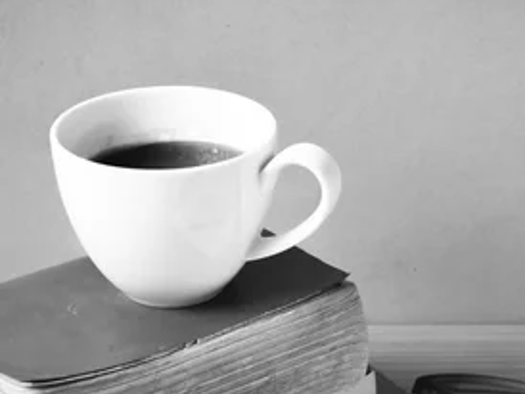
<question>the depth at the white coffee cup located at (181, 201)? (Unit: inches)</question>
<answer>around 29.2 in</answer>
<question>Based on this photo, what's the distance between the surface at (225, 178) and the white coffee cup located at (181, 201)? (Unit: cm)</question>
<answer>around 1.9 cm</answer>
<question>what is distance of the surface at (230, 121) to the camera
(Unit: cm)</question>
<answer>around 79.4 cm</answer>
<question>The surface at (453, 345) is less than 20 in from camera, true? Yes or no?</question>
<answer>no</answer>
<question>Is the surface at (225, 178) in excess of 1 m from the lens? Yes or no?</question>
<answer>no</answer>
